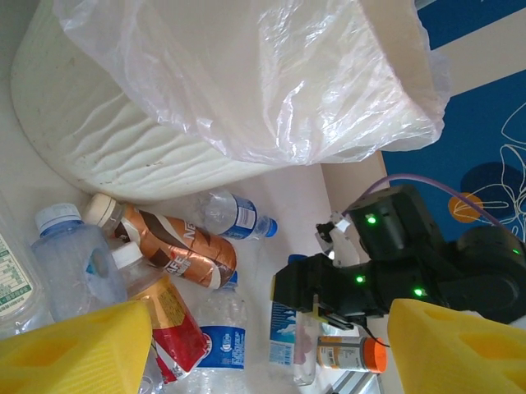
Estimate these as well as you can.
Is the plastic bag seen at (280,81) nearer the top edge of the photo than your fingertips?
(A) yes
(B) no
(A) yes

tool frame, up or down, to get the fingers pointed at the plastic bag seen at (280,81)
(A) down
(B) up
(B) up

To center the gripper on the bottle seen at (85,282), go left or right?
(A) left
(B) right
(A) left

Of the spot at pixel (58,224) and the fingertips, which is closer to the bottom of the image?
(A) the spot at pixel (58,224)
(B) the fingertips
(B) the fingertips

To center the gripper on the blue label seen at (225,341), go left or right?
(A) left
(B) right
(A) left

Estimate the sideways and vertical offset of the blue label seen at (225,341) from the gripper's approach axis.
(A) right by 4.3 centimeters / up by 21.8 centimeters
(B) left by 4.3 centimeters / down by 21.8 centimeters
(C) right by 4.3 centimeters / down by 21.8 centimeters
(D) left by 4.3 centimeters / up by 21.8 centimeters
(B) left by 4.3 centimeters / down by 21.8 centimeters

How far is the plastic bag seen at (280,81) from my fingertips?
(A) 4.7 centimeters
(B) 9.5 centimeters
(B) 9.5 centimeters

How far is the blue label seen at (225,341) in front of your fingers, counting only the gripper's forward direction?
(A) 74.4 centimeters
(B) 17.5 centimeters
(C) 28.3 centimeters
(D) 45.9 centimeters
(B) 17.5 centimeters

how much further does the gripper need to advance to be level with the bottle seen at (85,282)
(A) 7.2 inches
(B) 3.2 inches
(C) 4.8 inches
(C) 4.8 inches

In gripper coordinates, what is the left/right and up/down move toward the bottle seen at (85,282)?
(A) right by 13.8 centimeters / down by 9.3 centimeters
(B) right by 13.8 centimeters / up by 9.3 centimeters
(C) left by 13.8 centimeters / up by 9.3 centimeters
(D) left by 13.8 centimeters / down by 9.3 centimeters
(D) left by 13.8 centimeters / down by 9.3 centimeters

